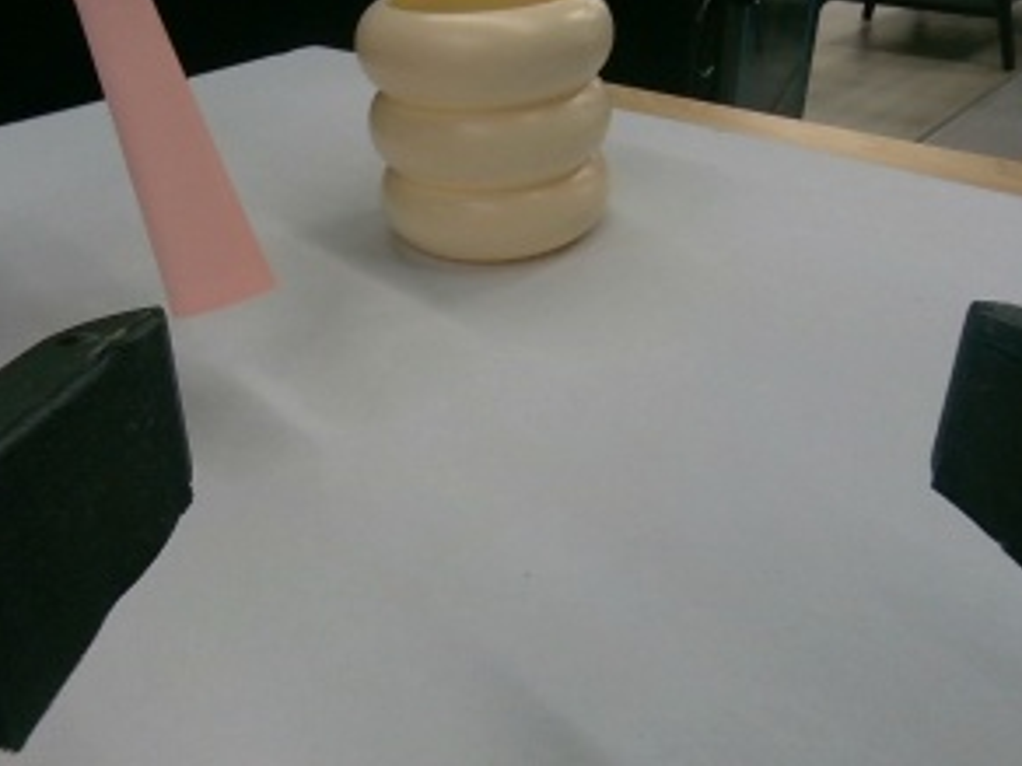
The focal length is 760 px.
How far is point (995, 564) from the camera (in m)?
0.184
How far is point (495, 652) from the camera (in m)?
0.173
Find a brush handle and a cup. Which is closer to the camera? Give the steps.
Brush handle: at (176, 152), depth ≈ 21.4 cm
Cup: at (488, 113), depth ≈ 28.8 cm
Comparison: 21.4 < 28.8
Answer: brush handle
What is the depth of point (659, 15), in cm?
147.7
